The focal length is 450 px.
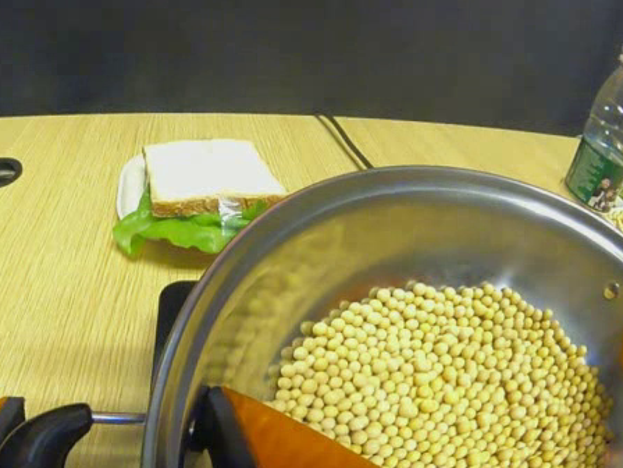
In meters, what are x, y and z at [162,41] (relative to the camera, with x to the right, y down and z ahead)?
(-0.175, -0.288, 0.510)

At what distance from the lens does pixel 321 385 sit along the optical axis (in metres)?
0.202

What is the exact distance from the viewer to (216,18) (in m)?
0.504

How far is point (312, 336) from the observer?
224mm

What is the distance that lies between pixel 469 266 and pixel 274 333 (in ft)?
0.436

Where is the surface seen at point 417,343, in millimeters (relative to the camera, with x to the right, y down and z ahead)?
(62, 63, 230)

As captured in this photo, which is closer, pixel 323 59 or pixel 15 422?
pixel 15 422

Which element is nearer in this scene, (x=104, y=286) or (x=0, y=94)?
(x=104, y=286)

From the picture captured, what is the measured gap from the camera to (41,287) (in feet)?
0.974

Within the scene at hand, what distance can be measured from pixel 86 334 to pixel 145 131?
0.343 metres

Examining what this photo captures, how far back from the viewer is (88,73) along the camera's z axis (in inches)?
20.46

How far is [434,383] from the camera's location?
0.211 m

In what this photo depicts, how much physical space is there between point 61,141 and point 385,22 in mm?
471

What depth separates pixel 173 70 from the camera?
1.790 feet

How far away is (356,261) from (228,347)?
93 millimetres

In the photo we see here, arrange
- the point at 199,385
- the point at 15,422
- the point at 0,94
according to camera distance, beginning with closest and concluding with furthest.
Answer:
the point at 15,422 → the point at 199,385 → the point at 0,94

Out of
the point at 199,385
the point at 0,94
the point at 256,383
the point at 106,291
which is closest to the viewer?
the point at 199,385

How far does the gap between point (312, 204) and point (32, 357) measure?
219 millimetres

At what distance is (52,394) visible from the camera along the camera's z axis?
233mm

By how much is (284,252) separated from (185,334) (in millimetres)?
69

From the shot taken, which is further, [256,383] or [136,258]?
[136,258]

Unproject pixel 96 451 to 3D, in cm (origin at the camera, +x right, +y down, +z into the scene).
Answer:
(-10.7, 14.7, 20.9)

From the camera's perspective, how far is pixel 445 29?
0.563 metres
